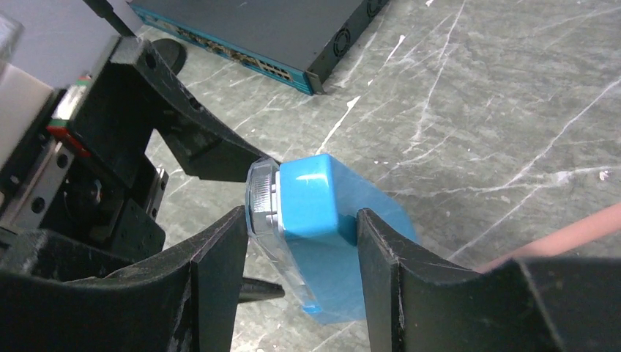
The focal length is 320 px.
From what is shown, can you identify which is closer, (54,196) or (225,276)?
(225,276)

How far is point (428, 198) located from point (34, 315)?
32.1cm

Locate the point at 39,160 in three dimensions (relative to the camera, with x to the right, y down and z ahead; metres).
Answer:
(-0.110, -0.005, 0.124)

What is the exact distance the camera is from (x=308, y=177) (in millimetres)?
142

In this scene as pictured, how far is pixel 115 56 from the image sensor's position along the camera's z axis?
148 millimetres

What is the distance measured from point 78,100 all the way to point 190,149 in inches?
2.71

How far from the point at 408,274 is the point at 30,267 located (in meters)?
0.111

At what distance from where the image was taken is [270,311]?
0.317m

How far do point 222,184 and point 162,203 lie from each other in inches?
3.44

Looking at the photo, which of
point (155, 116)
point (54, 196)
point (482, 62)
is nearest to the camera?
point (54, 196)

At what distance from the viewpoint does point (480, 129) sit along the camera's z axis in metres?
0.341

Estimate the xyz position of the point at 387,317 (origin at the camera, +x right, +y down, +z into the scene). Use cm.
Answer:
(2.0, 4.0, 8.8)

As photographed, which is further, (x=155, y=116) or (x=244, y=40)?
(x=244, y=40)

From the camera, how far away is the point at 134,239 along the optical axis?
169 mm

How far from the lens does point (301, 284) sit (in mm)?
179

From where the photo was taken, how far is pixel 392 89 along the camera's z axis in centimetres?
39.5

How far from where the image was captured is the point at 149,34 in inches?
24.04
